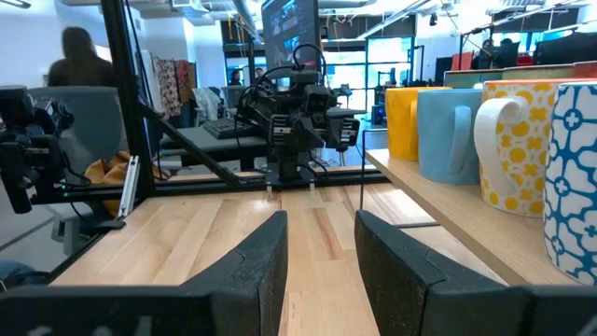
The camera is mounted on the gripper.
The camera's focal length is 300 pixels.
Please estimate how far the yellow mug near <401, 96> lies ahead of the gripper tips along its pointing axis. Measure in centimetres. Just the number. 32.9
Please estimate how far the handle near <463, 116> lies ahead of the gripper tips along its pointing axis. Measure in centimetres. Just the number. 18.6
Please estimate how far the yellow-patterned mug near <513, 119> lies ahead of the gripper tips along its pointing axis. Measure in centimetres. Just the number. 12.3
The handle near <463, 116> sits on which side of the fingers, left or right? right
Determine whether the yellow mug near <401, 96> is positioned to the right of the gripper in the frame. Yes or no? yes
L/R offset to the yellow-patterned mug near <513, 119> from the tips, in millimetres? 149 right
